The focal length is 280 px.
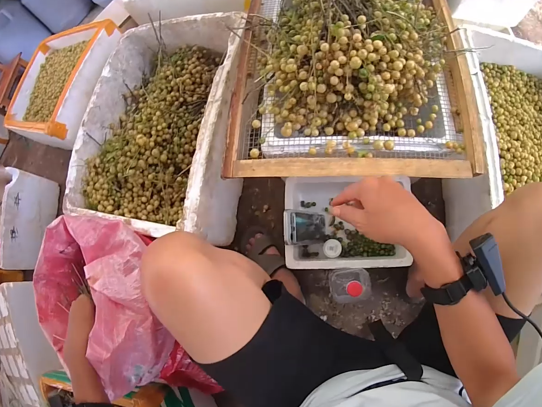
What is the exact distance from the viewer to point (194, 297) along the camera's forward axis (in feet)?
0.956

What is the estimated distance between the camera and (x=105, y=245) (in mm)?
471

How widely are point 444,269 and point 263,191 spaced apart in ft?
1.984

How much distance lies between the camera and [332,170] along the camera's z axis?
45.0 centimetres

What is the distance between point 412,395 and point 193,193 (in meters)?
0.485

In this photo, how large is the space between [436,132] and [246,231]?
0.549m

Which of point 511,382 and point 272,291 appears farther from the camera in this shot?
point 272,291

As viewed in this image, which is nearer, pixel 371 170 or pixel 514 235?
pixel 514 235

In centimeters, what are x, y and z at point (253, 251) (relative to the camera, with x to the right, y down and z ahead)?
(-4.8, 12.8, 75.0)

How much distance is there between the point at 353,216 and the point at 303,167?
6.06 inches

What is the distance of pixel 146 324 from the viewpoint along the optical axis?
0.412 metres

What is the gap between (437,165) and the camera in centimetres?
41.6

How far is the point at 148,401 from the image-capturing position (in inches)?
18.66

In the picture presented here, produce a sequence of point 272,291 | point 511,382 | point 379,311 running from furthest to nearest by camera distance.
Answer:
1. point 379,311
2. point 272,291
3. point 511,382

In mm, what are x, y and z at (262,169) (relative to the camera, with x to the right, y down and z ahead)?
(-15, -56, 474)

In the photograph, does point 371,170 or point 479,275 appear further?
point 371,170

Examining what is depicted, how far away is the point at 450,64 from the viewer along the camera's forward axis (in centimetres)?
45.5

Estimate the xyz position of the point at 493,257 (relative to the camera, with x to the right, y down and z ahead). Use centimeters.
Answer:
(23.4, 5.9, 22.9)

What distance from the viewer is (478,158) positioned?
397mm

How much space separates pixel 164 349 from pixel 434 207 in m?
0.770

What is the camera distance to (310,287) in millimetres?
750

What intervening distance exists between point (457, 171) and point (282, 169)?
0.996 ft

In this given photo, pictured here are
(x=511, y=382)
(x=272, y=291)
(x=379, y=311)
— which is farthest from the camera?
(x=379, y=311)
